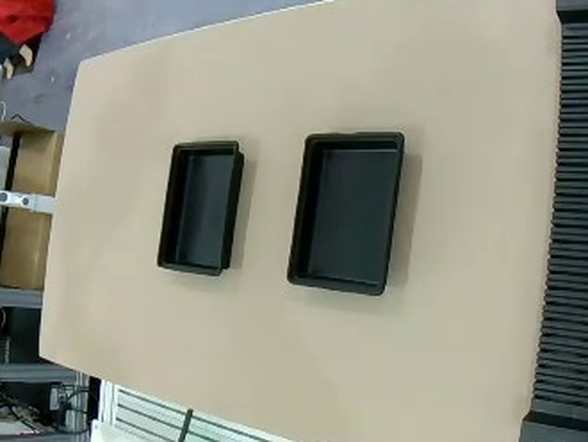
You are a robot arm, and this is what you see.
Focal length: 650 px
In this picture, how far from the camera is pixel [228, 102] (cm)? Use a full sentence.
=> Seen from the camera, pixel [228, 102] lies at a depth of 95.0 cm.
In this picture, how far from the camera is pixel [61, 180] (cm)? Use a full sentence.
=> Seen from the camera, pixel [61, 180] lies at a depth of 121.0 cm.
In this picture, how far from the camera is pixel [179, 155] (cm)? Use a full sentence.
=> Seen from the camera, pixel [179, 155] lies at a depth of 96.0 cm.
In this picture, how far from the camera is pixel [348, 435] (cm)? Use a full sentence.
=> Seen from the camera, pixel [348, 435] lies at a depth of 74.0 cm.
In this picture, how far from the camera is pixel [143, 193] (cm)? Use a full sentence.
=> Seen from the camera, pixel [143, 193] lies at a depth of 103.9 cm.
